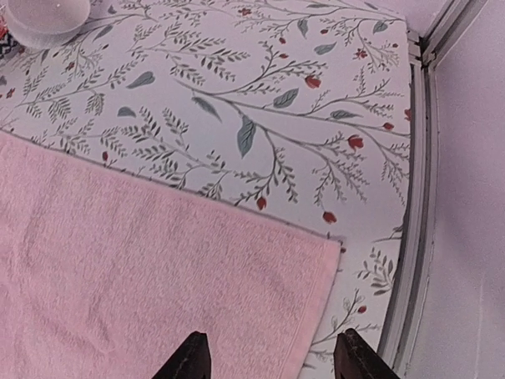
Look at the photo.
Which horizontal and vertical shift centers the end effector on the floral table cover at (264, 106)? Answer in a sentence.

Correction is 0.4 centimeters to the left and 5.6 centimeters up.

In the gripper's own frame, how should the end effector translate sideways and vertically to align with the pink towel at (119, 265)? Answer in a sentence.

Aligning the claw with the pink towel at (119, 265) in the gripper's frame takes 12.7 centimeters to the left and 5.5 centimeters down.

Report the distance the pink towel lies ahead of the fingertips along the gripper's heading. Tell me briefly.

Still 10.8 centimeters.

